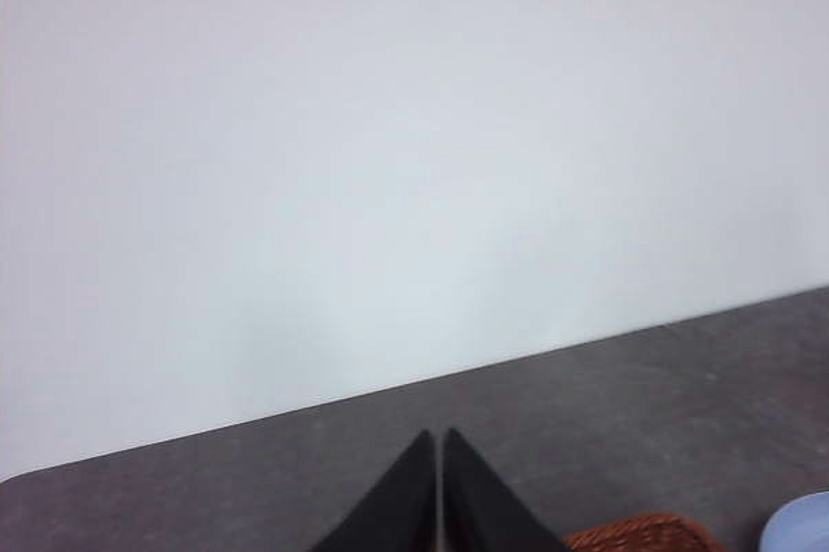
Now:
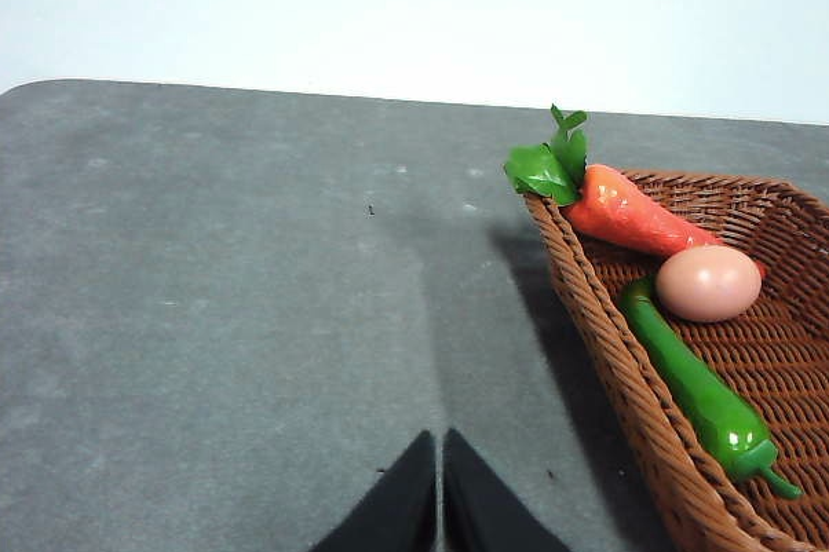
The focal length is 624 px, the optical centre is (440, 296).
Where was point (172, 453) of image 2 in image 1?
out of view
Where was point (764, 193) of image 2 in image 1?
[663, 529]
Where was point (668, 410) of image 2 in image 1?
out of view
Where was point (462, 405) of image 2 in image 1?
out of view
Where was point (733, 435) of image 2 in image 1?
out of view
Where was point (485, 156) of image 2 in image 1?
hidden
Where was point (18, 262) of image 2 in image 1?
out of view
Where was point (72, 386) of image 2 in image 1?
out of view
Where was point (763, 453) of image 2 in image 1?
out of view
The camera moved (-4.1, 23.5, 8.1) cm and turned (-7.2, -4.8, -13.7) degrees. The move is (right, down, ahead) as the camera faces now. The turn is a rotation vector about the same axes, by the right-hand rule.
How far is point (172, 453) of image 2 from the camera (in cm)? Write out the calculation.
Same point in image 1: out of view, so can't triangulate
Depth by eye ≈ 27.0 cm
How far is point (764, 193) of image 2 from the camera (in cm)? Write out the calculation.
Same point in image 1: (663, 529)
Lens distortion: small
Without the rotation = (663, 529) rotated by (7.2, 4.8, 13.7) degrees = (660, 500)
Disparity in y = 500 − 193 = 307 px
Pixels from centre = 500 − 296 = 204 px
Depth = (focal length × move down − pixels from centre × move ahead) ÷ disparity = (624 × 23.5 − 204 × 8.1) ÷ 307 = (14664 − 1652.4) ÷ 307 = 13011.6 ÷ 307 = 42.4 cm
